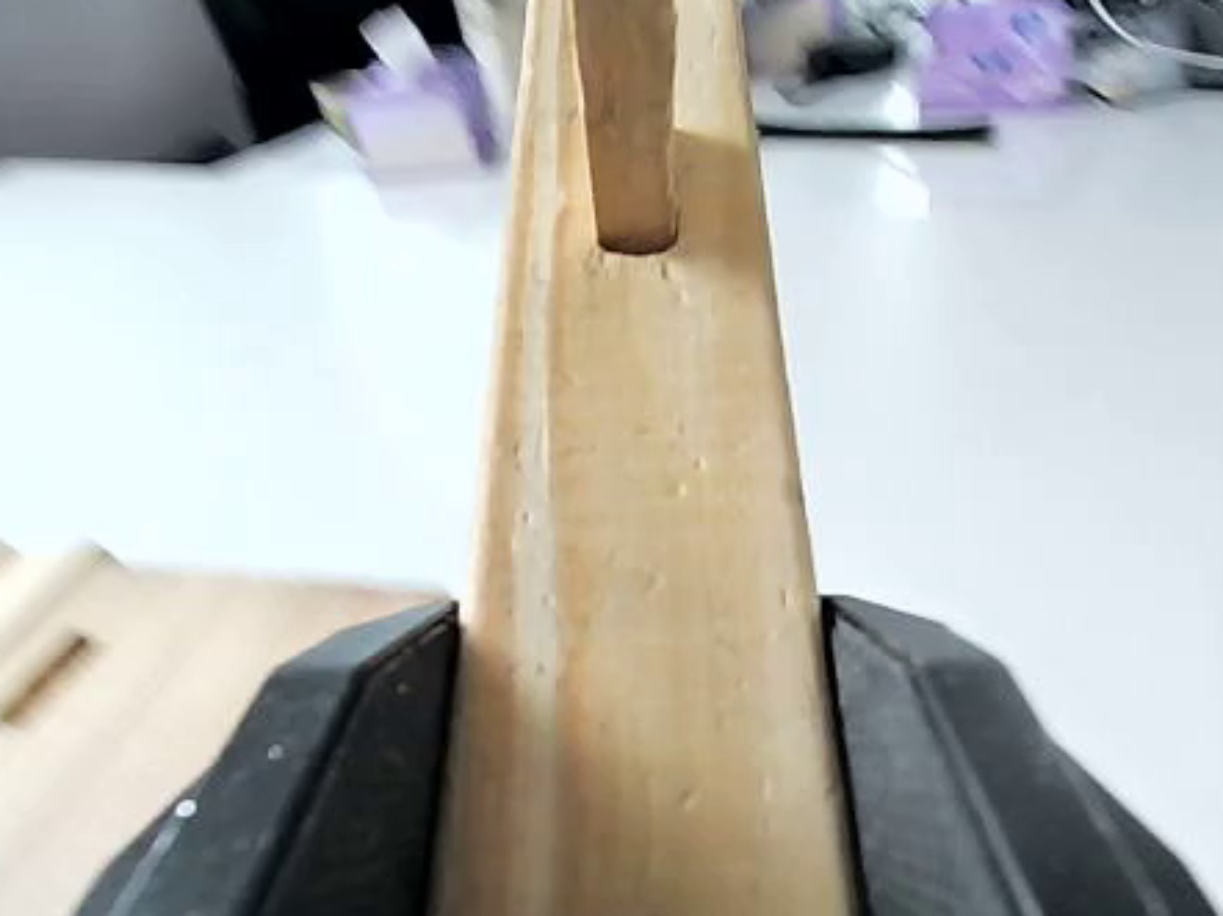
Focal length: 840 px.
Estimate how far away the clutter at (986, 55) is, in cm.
56.0
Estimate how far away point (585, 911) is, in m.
0.075
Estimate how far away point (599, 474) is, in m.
0.101
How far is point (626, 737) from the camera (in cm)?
8.3
